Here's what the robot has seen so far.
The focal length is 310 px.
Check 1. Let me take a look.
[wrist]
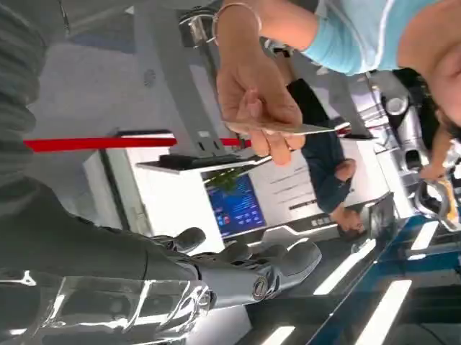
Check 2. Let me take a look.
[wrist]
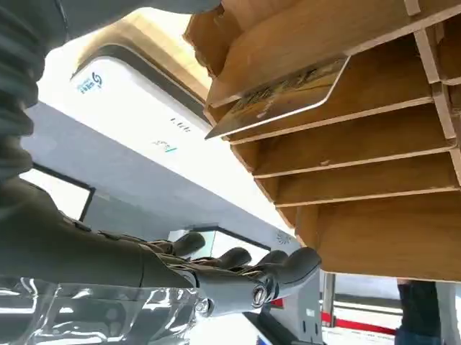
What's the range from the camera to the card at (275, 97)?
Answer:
Looks like 0.13 m.
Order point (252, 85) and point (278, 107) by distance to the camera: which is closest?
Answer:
Should be point (278, 107).
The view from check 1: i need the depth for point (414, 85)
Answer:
It's roughly 1.72 m from the lens.
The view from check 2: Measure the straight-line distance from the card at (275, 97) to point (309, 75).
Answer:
About 0.02 m, straight-line.
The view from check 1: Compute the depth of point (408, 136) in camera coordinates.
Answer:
About 1.75 m.
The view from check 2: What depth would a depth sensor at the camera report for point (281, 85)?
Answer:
0.14 m from the camera.
